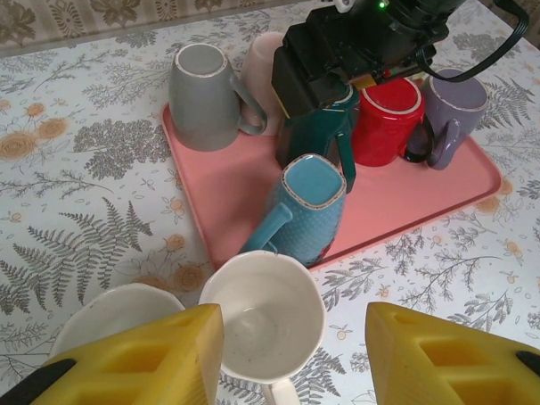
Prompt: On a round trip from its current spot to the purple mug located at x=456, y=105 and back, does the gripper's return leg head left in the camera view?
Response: Yes.

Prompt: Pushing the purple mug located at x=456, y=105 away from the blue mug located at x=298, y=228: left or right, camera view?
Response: Right.

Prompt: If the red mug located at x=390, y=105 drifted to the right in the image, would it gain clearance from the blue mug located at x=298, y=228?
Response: Yes.

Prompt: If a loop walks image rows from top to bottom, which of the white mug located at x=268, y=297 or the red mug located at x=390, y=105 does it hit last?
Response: The white mug.

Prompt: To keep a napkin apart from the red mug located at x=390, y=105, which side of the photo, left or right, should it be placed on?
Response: Left.

